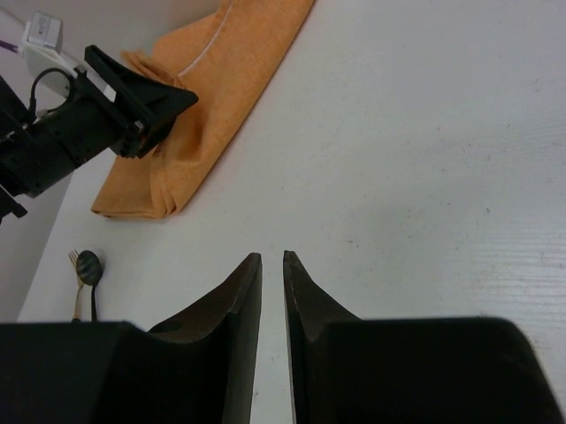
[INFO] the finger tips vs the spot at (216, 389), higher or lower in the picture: higher
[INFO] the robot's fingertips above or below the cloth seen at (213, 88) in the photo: below
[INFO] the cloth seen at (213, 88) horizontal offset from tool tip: 91 millimeters left
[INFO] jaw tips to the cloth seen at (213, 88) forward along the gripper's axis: 360 millimeters
